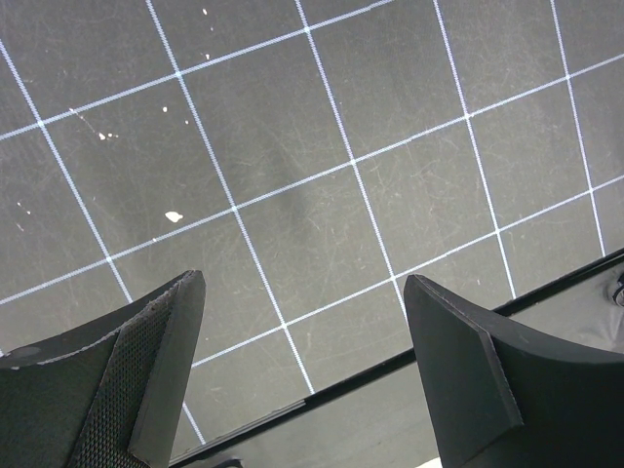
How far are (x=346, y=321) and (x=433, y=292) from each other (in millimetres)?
229

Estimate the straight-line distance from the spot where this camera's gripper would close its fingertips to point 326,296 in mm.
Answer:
187

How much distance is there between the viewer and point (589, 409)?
0.181 feet

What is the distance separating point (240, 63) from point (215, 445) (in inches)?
12.63

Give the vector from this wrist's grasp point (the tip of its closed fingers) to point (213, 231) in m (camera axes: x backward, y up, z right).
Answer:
(-0.157, 0.022, -0.077)

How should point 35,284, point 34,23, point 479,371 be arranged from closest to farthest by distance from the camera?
point 479,371
point 34,23
point 35,284

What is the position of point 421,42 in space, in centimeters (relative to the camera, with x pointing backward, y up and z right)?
(-31.2, 15.9, 8.9)

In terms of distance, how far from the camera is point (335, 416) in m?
0.350

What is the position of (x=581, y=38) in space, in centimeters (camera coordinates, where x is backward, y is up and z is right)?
(-33.6, 17.6, 23.9)

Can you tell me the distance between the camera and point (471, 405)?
9.0 centimetres

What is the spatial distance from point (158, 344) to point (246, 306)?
22.0 centimetres

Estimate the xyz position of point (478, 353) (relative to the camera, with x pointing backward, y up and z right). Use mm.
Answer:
(-86, -26, 37)

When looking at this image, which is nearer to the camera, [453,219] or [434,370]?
[434,370]

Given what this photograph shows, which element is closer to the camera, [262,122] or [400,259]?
[262,122]

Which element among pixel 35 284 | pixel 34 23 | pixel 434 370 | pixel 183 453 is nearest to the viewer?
pixel 434 370

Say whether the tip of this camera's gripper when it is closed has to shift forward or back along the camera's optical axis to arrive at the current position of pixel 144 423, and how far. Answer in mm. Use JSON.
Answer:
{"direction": "back", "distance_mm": 55}

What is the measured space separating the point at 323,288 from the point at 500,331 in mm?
249

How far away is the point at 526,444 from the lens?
7.1cm

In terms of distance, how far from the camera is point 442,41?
0.315 m

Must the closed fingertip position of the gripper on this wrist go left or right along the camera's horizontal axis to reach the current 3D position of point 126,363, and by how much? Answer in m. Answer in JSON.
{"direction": "left", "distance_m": 0.039}

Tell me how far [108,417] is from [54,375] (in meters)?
0.022

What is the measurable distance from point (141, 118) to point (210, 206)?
0.082 m

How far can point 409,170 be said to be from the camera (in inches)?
12.90

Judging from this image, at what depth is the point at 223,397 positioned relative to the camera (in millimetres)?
330

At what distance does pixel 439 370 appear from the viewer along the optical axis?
0.365 feet

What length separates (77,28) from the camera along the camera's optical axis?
0.879ft

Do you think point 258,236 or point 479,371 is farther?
point 258,236
